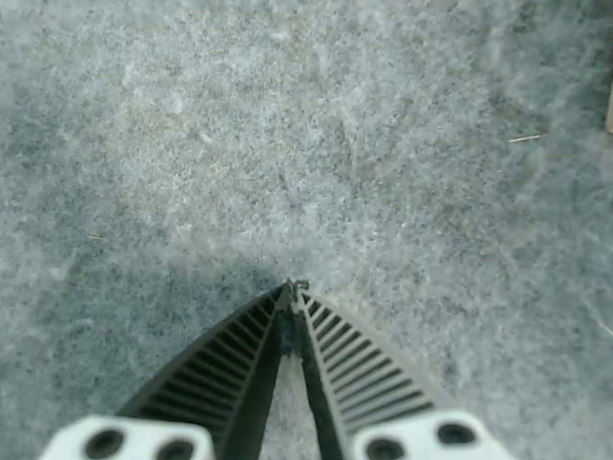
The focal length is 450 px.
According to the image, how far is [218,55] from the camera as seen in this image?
0.141m

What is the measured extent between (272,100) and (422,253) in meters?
0.065

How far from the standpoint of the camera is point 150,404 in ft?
0.272

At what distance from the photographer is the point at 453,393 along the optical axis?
0.123m

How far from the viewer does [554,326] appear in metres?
0.122

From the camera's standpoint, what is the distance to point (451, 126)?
0.131 m

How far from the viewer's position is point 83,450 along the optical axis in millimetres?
69

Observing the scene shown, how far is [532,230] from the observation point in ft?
0.412

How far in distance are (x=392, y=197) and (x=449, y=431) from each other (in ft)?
0.235

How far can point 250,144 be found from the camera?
0.137 meters

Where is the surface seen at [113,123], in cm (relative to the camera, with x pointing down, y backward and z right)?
(-3.4, -14.2, -6.1)

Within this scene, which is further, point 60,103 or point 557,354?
point 60,103

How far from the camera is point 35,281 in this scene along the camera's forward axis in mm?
140

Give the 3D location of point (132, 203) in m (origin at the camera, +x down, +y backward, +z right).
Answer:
(-0.008, -0.139, -0.054)

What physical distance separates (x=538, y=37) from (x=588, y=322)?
0.082 metres

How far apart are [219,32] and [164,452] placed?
0.397 feet

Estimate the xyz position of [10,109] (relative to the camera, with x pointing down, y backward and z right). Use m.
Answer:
(-0.040, -0.148, -0.098)

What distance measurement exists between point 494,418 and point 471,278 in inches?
1.49

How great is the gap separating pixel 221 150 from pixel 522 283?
9.5 centimetres

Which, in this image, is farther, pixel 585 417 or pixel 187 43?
pixel 187 43
